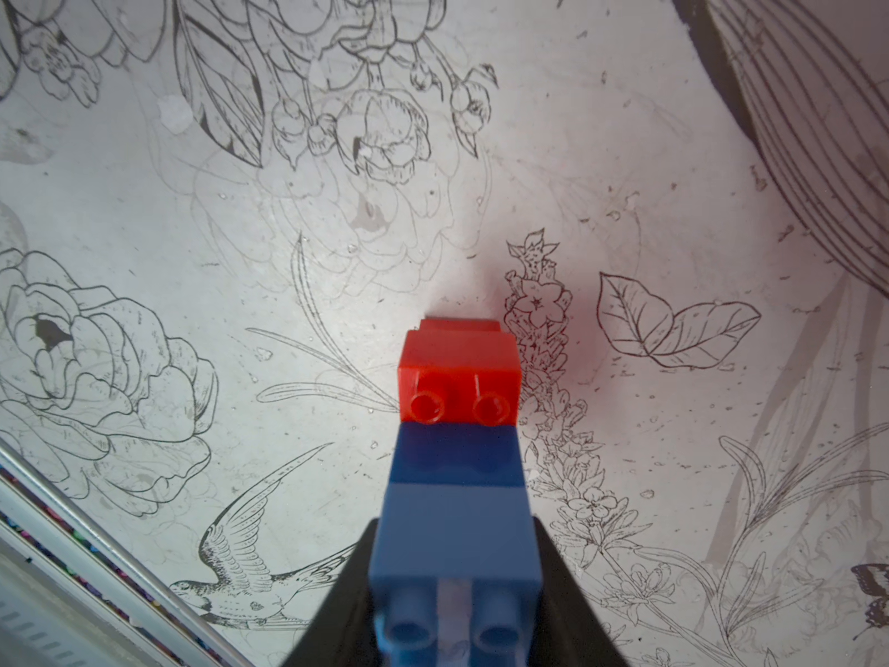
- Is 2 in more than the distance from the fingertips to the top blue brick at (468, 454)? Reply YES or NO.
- YES
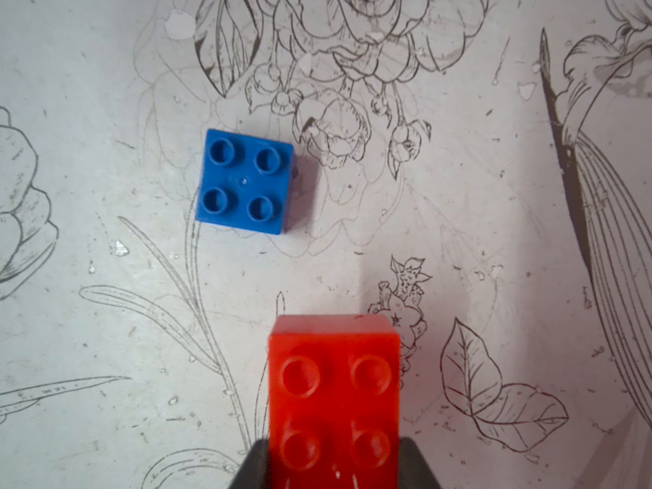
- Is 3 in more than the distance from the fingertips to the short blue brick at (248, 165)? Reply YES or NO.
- NO
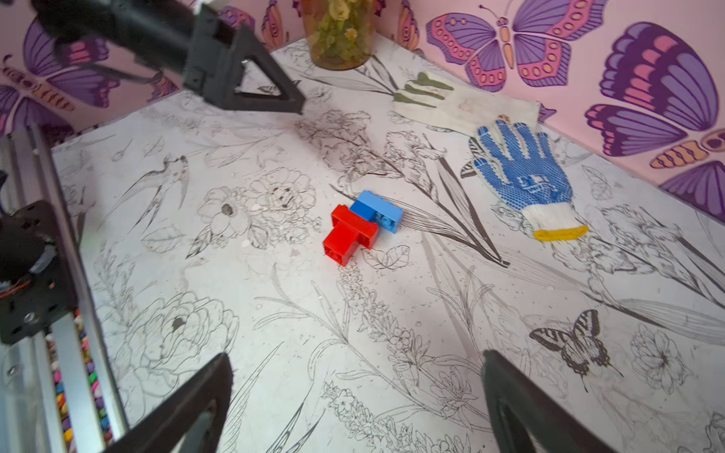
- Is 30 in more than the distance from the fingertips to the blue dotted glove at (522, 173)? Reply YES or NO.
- YES
